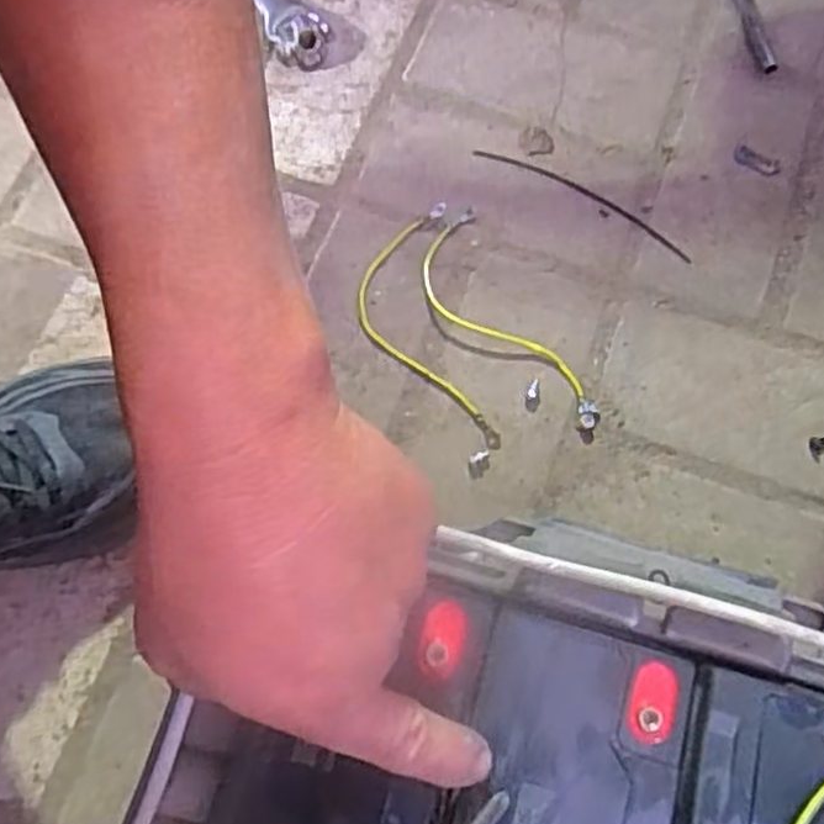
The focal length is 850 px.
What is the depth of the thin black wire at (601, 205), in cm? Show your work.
Opposite edges: (474, 150), (692, 260)
True size ≈ 16.7 cm
Size in the image = √((692 - 474)² + (260 - 150)²) = 244 px
Depth = focal length · true size / size in the image = 850 · 16.7 / 244 = 58.2 cm
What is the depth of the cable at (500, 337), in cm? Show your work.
Opposite edges: (448, 223), (591, 441)
True size ≈ 16.9 cm
Size in the image = √((591 - 448)² + (441 - 223)²) = 261 px
Depth = focal length · true size / size in the image = 850 · 16.9 / 261 = 55.0 cm
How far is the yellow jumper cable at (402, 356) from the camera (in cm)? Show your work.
Opposite edges: (421, 215), (482, 455)
True size ≈ 15.9 cm
Size in the image = √((482 - 421)² + (455 - 215)²) = 248 px
Depth = focal length · true size / size in the image = 850 · 15.9 / 248 = 54.5 cm
